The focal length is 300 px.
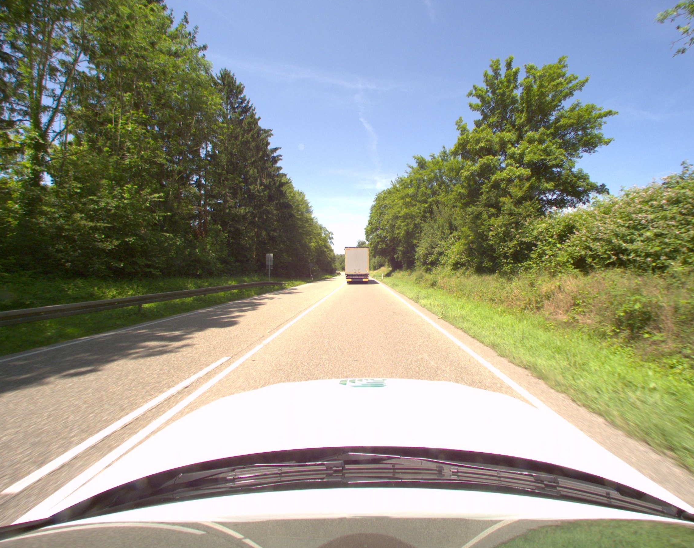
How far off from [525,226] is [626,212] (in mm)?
4843

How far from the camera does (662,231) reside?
7.31 meters

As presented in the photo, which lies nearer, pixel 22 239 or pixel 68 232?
pixel 22 239

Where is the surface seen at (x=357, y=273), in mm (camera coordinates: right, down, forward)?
(1108, -106, 30772)

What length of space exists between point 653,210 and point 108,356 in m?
13.6

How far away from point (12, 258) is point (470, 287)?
19.0 m

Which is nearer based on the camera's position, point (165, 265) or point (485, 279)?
point (485, 279)

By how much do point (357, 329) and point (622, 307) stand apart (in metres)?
5.57

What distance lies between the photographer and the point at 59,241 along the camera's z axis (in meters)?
12.2

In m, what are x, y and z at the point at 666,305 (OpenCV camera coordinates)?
(6.30, 0.61, 5.56)

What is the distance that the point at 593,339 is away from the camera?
6432 mm

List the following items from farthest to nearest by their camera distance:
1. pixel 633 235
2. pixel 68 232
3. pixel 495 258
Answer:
pixel 495 258
pixel 68 232
pixel 633 235

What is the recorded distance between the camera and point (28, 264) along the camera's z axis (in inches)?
450

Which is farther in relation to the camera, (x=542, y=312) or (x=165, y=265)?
(x=165, y=265)

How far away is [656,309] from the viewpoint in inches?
219

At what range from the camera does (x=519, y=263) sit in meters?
14.2

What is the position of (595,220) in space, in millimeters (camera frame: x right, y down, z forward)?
(8440, -1797, 9616)

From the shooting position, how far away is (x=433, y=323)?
8.31 metres

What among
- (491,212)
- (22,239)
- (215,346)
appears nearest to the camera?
(215,346)

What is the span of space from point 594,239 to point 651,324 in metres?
4.66

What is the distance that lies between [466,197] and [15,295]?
20.0 meters

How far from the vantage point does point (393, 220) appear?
41.4 metres

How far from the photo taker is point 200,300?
1348cm
